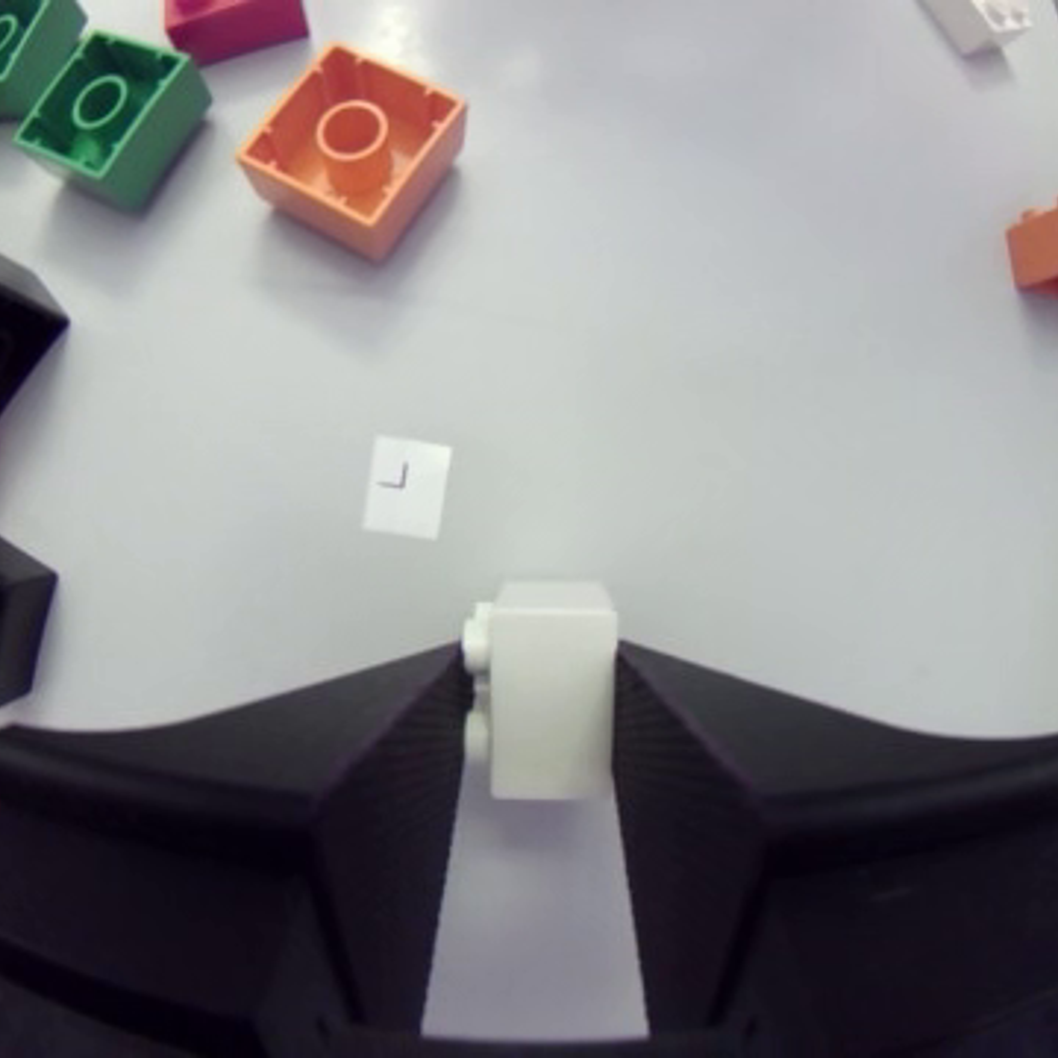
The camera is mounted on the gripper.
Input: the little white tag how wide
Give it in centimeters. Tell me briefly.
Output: Around 1.5 centimeters, I'd say.
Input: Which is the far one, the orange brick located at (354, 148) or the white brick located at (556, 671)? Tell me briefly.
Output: The orange brick, I'd say.
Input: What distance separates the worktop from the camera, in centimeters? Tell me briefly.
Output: Roughly 14.1 centimeters.
